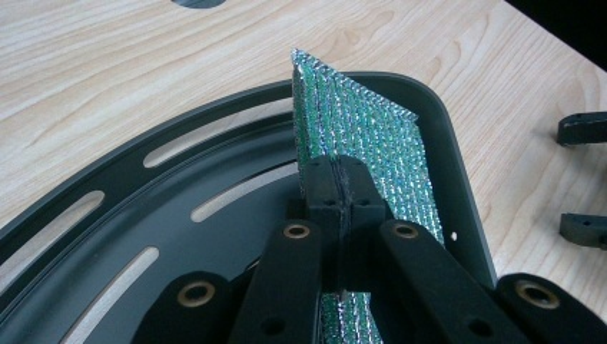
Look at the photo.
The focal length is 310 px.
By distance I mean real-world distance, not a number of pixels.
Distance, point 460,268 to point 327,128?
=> Around 3.4 in.
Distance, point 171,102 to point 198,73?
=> Around 1.1 in.
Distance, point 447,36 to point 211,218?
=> Around 9.8 in.
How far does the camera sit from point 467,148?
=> Around 8.5 in.
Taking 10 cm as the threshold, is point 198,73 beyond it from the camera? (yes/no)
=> Yes.
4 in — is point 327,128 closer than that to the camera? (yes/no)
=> No.
